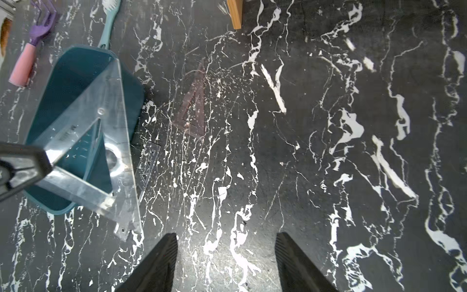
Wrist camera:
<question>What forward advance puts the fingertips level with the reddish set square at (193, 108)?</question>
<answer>0.215 m</answer>
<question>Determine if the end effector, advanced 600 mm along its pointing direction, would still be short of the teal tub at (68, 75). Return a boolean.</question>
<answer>false</answer>
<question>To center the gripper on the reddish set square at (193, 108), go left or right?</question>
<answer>left</answer>
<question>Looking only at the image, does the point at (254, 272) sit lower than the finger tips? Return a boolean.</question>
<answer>true</answer>
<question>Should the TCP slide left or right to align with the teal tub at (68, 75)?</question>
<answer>left</answer>
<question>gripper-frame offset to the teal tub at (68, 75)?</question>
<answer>0.323 m to the left, then 0.063 m up, then 0.287 m forward</answer>
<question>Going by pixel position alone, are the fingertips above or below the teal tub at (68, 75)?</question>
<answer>below</answer>
